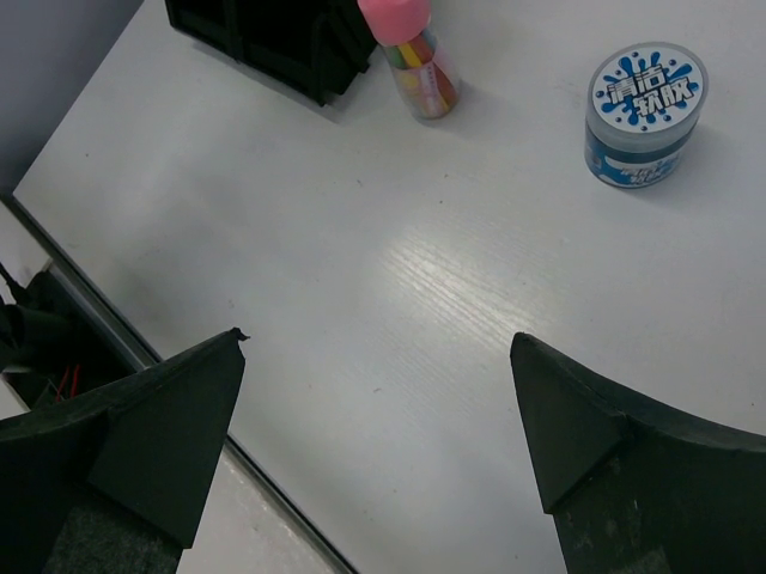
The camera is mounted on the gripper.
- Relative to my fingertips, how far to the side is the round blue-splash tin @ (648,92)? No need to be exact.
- 15cm to the right.
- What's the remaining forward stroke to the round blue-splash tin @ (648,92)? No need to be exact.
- 18cm.
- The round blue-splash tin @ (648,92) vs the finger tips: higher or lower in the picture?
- Higher.
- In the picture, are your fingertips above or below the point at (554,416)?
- Above.
